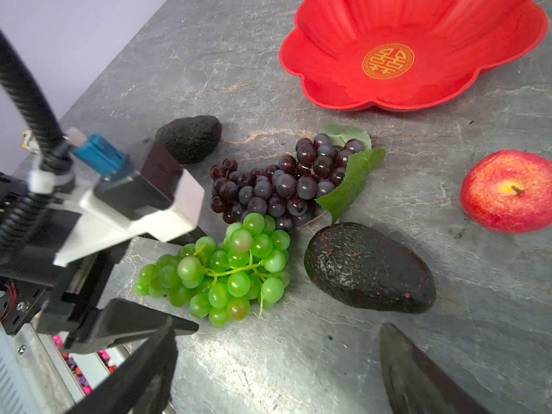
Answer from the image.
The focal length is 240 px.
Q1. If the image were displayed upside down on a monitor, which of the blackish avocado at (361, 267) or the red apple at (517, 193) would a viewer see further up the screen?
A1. The blackish avocado.

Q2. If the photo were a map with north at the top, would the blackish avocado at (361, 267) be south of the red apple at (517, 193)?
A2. Yes.

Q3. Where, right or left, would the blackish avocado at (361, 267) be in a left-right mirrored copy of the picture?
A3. Left.

